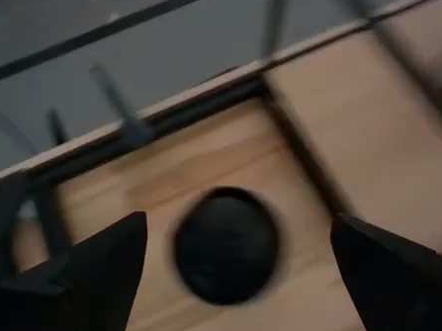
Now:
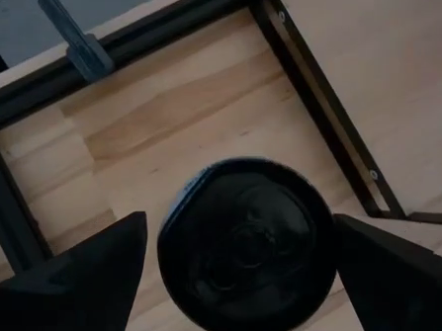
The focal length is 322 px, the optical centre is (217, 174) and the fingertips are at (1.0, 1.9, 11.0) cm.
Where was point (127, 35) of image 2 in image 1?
[166, 114]
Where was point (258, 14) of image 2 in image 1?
[266, 101]
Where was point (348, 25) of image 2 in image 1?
[334, 109]
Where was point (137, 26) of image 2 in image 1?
[175, 108]
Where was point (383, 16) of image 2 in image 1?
[362, 104]
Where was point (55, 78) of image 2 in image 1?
[109, 145]
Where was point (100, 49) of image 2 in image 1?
[144, 125]
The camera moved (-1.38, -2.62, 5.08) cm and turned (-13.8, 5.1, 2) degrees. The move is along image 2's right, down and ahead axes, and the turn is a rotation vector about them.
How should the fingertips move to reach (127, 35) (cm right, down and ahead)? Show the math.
Match in image 1: (166, 114)
Lens distortion: small
Corrected for the turn = (166, 114) rotated by (13.8, -5.1, -2) degrees = (127, 29)
Disparity in y = 29 - 35 = -6 px, too small to triangulate
Depth by eye: about 24.1 cm
Right of the camera: about -6.8 cm
Down from the camera: about -10.6 cm
Offset = (right, down, depth) - fingertips = (-6.8, -10.6, 24.1) - (1.0, 1.9, 11.0) = (-7.8, -12.5, 13.1) cm
Between the fingers? no
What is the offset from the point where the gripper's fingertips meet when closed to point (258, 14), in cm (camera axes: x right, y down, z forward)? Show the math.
Match in image 1: (266, 101)
Lens distortion: small
Corrected for the turn = (266, 101) rotated by (13.8, -5.1, -2) degrees = (236, 13)
Disparity in x = 236 - 258 = -22 px
Pixels from centre = 236 - 217 = 19 px
Depth = (focal length * move right - pixels from centre * move ahead) / disparity = (322 * (-1.38) - 19 * 5.08) / (-22) = (-444.36 - 96.52) / (-22) = -540.88 / (-22) = 24.6 cm
Right of the camera: about 3.2 cm
Down from the camera: about -12.5 cm
Offset = (right, down, depth) - fingertips = (3.2, -12.5, 24.6) - (1.0, 1.9, 11.0) = (2.2, -14.4, 13.6) cm
Between the fingers? no
